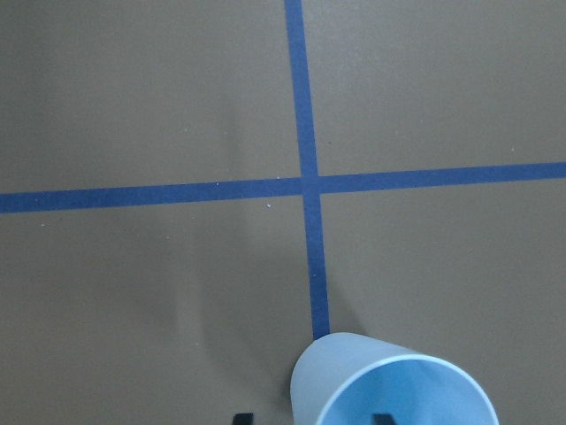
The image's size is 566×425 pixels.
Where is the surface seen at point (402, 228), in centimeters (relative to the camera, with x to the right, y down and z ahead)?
(7.0, 0.9, 24.0)

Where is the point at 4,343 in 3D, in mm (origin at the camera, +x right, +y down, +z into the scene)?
(-140, 65, 206)

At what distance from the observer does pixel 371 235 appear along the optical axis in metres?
0.237

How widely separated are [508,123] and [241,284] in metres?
0.189

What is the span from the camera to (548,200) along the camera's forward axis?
255mm

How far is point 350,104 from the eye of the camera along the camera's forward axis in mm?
238

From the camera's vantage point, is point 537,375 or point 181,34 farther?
point 537,375

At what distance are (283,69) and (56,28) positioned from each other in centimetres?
12.2

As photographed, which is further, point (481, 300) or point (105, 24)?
point (481, 300)

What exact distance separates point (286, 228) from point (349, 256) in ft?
0.130

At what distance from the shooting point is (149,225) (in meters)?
0.218

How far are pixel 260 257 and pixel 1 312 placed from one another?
134mm

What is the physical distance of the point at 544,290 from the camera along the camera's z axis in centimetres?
25.3

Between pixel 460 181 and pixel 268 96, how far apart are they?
125 mm

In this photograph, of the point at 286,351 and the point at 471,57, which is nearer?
the point at 286,351

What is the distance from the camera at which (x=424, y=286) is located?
241 millimetres

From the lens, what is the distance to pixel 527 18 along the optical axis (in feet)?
0.845

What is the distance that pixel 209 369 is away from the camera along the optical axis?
0.722ft

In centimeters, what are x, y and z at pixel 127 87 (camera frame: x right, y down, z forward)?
(-8.3, -6.8, 21.9)

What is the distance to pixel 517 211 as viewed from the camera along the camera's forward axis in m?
0.252

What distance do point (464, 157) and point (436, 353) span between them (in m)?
0.118
